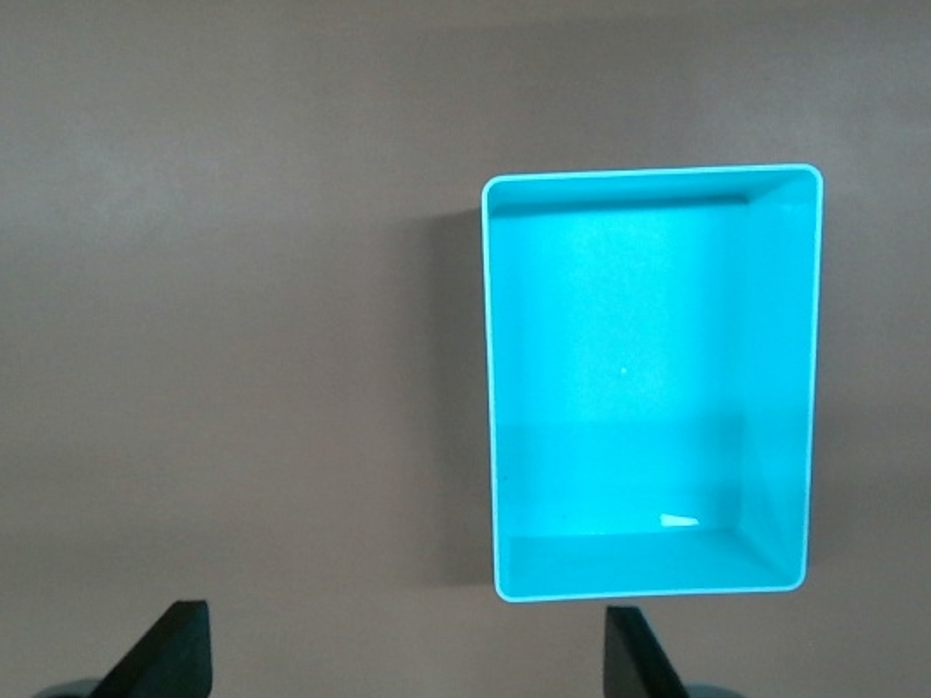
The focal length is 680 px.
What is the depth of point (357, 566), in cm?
61.2
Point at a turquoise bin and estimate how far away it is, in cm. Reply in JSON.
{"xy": [653, 293], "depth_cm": 57.4}
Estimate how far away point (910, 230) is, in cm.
56.4
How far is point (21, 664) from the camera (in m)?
0.63
